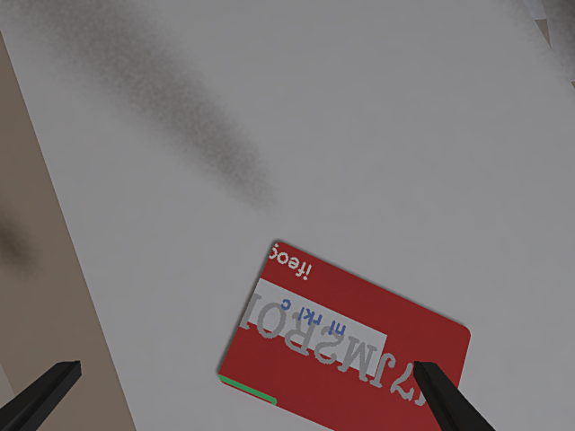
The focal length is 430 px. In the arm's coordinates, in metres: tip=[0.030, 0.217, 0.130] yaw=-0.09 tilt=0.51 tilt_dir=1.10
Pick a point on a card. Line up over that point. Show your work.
Card: pixel (339, 347)
Where the gripper would land: (236, 361)
Error right in the picture ≈ 0.038 m
Error up in the picture ≈ 0.004 m
Picture right, in the arm's axes = (cos(yaw), sin(yaw)) = (cos(-0.09), sin(-0.09)) = (0.996, -0.090)
Picture up, in the arm's axes = (-sin(yaw), cos(yaw)) = (0.090, 0.996)
Move = error right × picture right + error up × picture up = 0.038 × (0.996, -0.090) + 0.004 × (0.090, 0.996) = (0.038, 0.001) m
Goal = tip + move = (0.030, 0.217) + (0.038, 0.001) = (0.068, 0.218) m
Length of the move = √(0.038² + 0.001²) = 0.038 m
Already lined up (within 0.02 m)? 0.038 ≥ 0.02, so no
